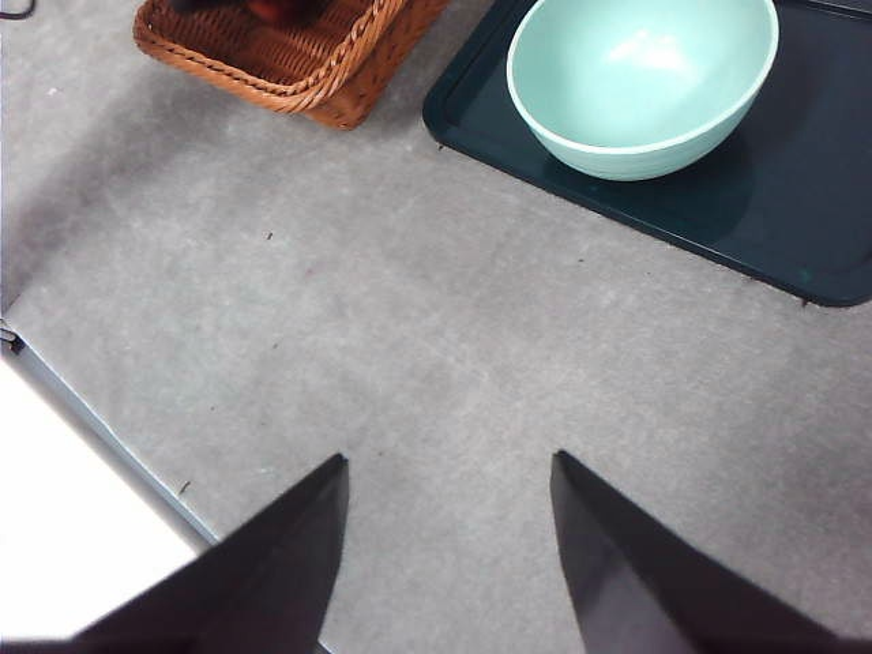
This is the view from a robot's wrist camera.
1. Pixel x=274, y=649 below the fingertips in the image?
yes
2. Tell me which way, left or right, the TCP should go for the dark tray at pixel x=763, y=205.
right
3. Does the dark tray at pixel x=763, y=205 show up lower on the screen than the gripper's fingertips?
no
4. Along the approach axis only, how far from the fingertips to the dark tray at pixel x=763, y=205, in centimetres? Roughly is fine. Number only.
19
